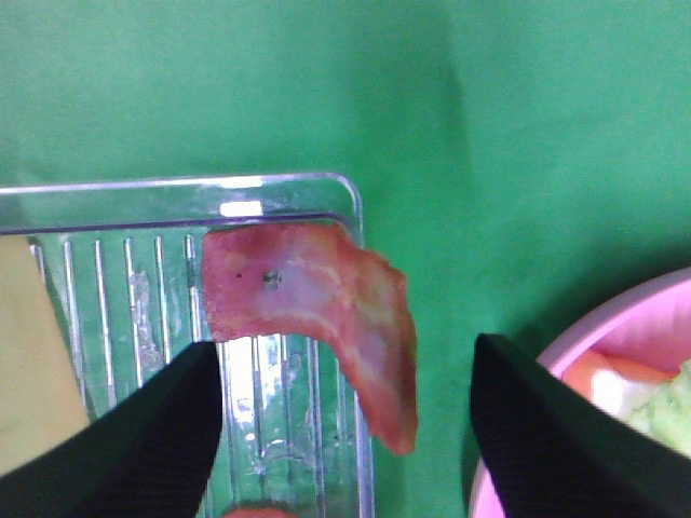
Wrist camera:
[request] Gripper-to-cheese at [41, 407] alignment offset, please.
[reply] 107 mm left and 54 mm down
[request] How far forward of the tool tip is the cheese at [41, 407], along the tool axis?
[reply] 58 mm
